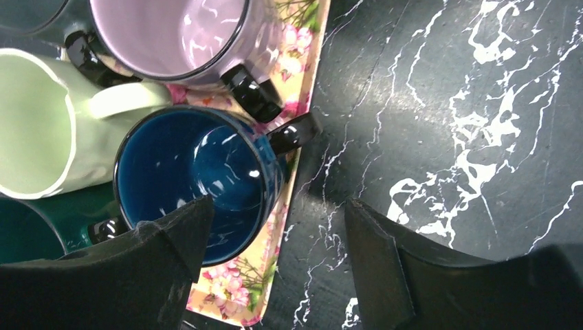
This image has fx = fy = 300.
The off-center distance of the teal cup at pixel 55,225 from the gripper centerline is 5 inches left.
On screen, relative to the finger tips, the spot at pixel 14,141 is higher.
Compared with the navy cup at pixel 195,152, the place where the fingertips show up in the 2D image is lower.
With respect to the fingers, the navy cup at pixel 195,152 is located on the left.
